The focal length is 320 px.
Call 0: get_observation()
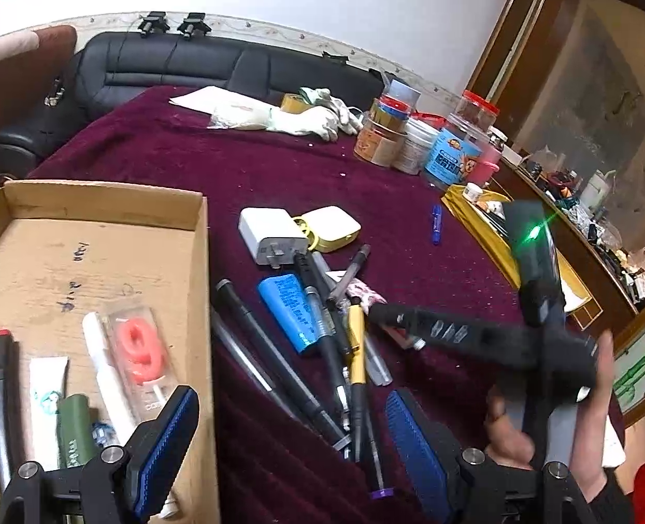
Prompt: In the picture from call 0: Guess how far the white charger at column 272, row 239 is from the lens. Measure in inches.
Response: 10.3

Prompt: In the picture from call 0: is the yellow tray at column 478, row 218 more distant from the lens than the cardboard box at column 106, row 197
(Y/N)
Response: Y.

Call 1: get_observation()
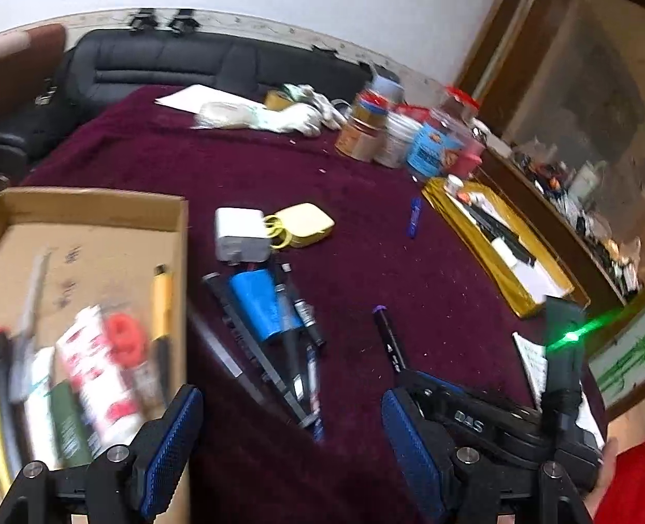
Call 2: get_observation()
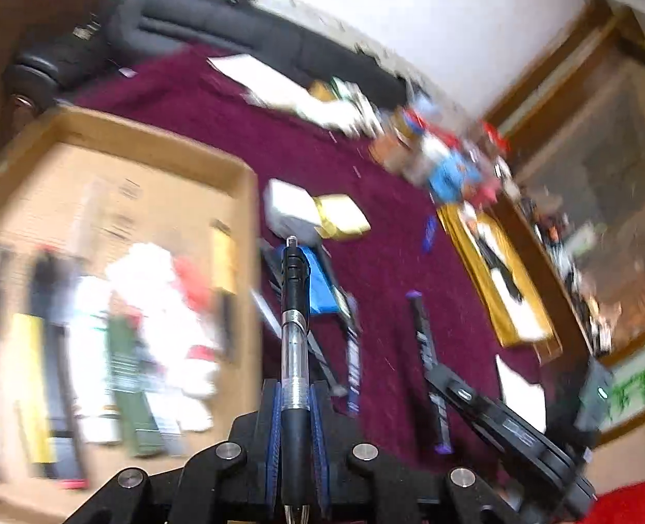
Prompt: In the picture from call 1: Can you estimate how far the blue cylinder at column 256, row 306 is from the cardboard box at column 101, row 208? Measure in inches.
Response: 7.0

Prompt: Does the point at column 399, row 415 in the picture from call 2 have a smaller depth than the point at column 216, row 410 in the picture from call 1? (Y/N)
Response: N.

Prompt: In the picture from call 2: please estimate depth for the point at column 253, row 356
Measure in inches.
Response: 6.7

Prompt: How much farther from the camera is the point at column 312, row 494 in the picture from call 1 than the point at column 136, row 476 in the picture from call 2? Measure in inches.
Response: 4.3

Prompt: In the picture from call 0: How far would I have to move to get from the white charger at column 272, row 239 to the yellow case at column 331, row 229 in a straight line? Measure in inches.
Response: 3.4

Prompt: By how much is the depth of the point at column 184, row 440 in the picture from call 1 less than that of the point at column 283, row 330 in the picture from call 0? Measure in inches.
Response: 5.8

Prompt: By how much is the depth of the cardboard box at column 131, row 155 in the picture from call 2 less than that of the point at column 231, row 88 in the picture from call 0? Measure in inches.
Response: 41.5

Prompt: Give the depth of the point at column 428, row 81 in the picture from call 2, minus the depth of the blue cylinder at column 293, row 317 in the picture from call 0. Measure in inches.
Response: 56.8

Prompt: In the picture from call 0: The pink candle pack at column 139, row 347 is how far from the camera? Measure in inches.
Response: 6.2

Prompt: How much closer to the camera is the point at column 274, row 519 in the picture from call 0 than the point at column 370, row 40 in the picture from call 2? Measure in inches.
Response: 53.3

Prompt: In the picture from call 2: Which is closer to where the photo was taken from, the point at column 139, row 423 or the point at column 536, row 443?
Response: point at column 139, row 423

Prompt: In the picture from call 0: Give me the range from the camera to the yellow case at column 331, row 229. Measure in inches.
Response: 13.0

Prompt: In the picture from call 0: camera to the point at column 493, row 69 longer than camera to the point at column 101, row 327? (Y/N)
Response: Y.

